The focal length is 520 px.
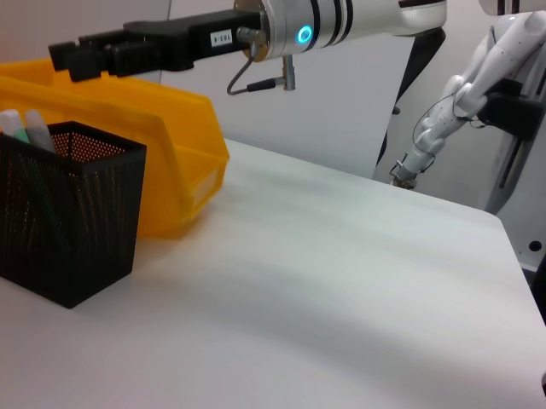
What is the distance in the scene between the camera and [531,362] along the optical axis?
0.437m

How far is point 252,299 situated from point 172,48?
8.26 inches

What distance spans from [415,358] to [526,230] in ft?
6.327

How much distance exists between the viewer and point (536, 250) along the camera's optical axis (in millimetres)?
2114

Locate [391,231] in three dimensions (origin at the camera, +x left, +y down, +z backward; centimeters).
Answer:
(-15.4, 3.1, -64.7)

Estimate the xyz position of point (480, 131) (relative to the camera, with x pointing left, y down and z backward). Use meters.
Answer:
(-1.016, -0.358, -2.498)

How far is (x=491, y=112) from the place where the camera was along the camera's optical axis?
6.305 ft

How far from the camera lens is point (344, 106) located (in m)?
0.876

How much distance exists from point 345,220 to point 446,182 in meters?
2.116

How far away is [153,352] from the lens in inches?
13.78

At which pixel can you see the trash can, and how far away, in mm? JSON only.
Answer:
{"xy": [183, 141], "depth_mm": 580}

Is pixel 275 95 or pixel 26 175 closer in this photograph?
pixel 26 175

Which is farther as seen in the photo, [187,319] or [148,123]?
[148,123]

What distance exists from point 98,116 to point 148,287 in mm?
155

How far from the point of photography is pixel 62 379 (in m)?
0.312

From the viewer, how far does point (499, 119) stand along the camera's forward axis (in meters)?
1.928

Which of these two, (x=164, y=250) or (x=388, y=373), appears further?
(x=164, y=250)

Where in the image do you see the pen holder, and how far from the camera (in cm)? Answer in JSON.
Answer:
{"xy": [69, 225], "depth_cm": 35.1}

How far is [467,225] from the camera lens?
72.7 cm
